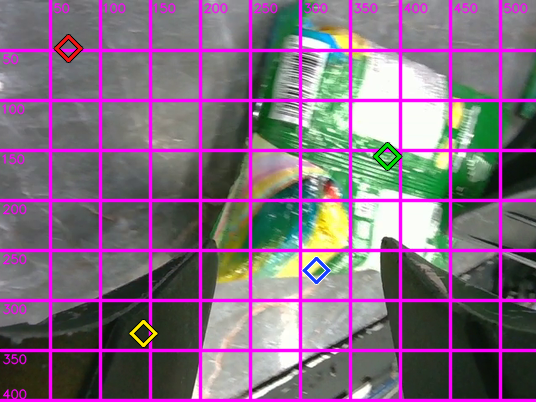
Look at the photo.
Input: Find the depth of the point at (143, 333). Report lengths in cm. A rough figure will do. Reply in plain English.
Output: Estimated at 8 centimetres.
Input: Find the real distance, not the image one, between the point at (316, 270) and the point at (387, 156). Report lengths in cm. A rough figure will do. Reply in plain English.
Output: approx 7 centimetres
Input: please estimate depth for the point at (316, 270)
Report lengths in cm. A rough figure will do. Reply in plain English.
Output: 18 centimetres, roughly.
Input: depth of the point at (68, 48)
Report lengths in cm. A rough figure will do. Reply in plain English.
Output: Somewhere near 12 centimetres.
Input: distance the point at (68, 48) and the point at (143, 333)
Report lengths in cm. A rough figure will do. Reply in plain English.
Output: It comes to 10 centimetres.
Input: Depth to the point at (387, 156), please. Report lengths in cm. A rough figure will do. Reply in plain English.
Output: Somewhere near 18 centimetres.
